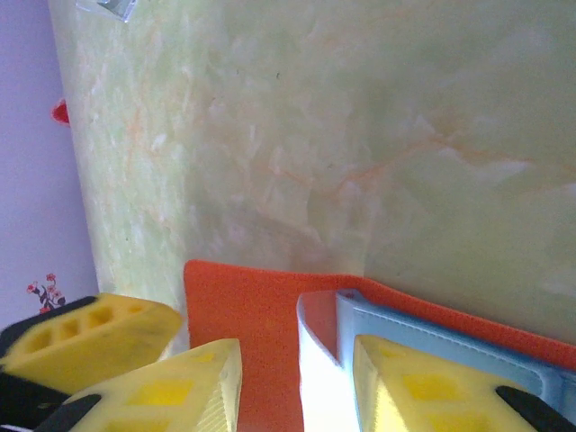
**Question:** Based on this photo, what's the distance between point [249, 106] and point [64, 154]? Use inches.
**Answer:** 19.6 inches

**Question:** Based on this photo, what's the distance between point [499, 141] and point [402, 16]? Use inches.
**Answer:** 1.7 inches

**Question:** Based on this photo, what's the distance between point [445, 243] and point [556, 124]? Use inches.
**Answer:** 1.5 inches

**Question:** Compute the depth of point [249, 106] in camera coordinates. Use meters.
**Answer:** 0.155 meters

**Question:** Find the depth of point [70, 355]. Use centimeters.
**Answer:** 13.8 centimeters

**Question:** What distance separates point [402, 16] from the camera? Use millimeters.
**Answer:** 96 millimeters

